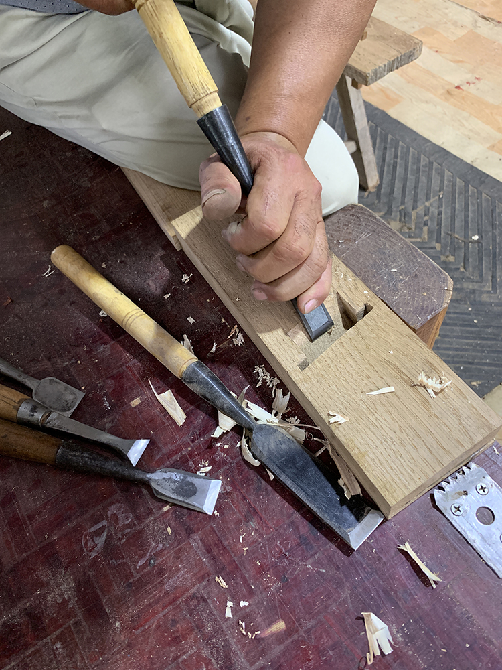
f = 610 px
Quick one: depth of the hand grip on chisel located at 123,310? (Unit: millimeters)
Somewhere near 474 mm.
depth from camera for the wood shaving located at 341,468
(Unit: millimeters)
Somewhere near 422 mm.
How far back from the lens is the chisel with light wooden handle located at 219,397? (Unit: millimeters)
Depth: 437 mm.
